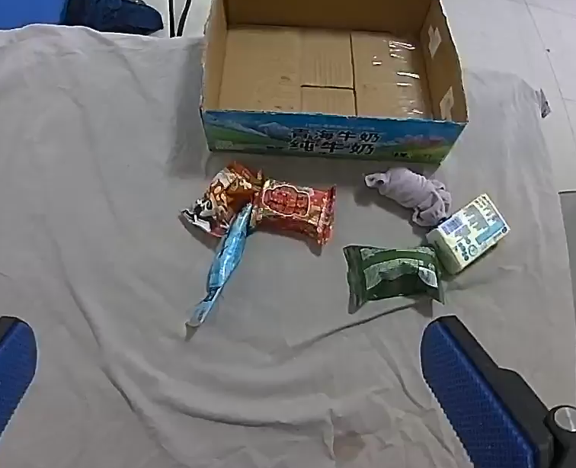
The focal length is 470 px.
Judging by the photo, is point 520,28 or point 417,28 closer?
point 417,28

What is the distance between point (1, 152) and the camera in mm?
531

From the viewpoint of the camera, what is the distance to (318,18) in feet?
2.130

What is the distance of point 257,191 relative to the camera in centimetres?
53.2

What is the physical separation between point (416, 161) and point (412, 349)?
0.764 feet

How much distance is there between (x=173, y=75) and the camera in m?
0.601

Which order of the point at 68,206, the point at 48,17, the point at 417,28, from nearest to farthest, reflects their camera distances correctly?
1. the point at 68,206
2. the point at 417,28
3. the point at 48,17

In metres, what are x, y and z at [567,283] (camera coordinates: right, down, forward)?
(0.361, 0.072, 0.527)

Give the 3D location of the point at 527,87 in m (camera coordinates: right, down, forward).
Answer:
(0.386, -0.217, 0.648)

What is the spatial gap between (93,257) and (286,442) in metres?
0.289

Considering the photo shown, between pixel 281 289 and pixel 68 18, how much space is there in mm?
877

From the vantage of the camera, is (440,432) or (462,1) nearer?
(440,432)

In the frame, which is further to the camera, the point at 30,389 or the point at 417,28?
the point at 417,28

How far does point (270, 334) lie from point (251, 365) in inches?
1.53

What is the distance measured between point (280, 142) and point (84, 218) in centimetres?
24.6

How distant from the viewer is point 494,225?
1.757 feet

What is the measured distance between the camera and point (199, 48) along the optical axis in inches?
24.47

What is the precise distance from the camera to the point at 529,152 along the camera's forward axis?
0.599 m

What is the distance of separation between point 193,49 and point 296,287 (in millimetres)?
368

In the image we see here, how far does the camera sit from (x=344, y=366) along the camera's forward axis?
474 millimetres

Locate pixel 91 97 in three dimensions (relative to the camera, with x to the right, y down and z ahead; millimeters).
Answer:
(-263, -182, 576)

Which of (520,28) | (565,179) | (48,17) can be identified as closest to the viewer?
(48,17)

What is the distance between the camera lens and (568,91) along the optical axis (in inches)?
64.78
